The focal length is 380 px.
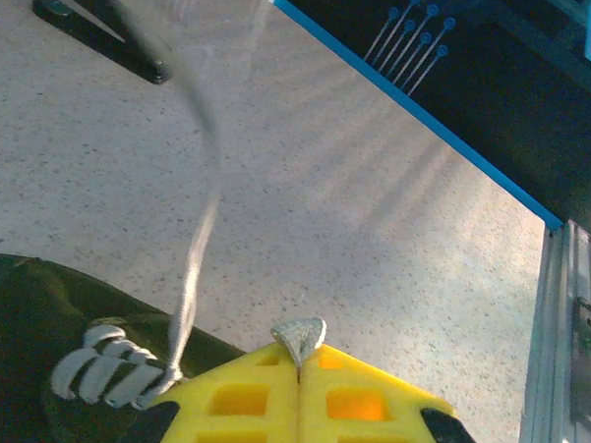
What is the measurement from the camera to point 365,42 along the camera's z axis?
737mm

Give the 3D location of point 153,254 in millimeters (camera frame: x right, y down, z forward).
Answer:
(-108, 25, 291)

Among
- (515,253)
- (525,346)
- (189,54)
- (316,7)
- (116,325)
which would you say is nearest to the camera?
(116,325)

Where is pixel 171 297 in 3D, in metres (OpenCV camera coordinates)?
(-0.090, 0.055, 0.276)

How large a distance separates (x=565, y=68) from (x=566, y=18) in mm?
70

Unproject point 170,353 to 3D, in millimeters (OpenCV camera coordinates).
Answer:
(-67, 71, 205)

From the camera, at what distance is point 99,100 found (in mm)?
365

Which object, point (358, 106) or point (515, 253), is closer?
point (515, 253)

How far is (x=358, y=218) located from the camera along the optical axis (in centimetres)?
42.6

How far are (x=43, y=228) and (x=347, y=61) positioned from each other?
639mm

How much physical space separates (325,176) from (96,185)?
24.1cm

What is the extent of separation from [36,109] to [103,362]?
0.258m

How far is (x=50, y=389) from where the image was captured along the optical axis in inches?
7.02

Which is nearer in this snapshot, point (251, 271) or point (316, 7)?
point (251, 271)

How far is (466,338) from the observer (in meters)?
0.382

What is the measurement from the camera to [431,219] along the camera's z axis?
48.9 cm

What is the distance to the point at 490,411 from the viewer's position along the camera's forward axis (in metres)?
0.338

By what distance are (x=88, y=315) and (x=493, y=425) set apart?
33.6cm

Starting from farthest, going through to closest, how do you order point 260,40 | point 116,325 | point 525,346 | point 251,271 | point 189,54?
point 260,40 → point 189,54 → point 525,346 → point 251,271 → point 116,325

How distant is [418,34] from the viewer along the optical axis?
2.234ft

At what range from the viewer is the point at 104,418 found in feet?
0.573

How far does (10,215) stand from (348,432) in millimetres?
292

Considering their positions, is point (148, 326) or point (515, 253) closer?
point (148, 326)
